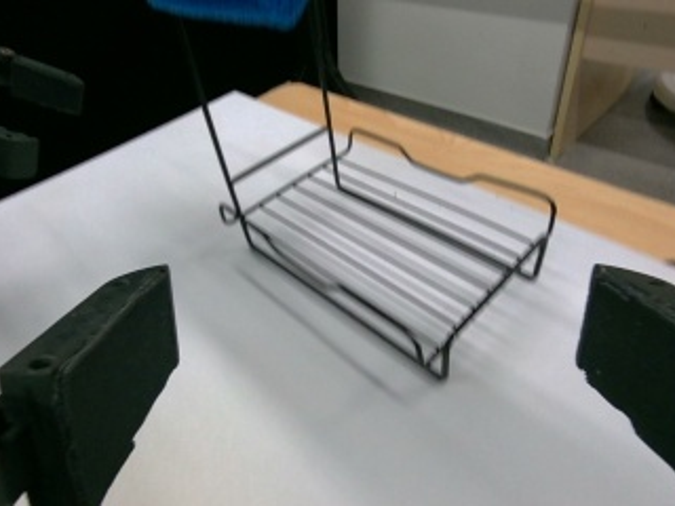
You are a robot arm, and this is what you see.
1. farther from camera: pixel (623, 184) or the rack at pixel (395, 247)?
pixel (623, 184)
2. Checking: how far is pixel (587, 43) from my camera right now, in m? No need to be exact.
1.24 metres
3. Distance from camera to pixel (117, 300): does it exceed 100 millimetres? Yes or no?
no
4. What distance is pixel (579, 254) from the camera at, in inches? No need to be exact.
13 inches
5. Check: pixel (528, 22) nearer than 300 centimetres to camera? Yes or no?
yes
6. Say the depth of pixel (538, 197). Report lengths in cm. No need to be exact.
41 centimetres
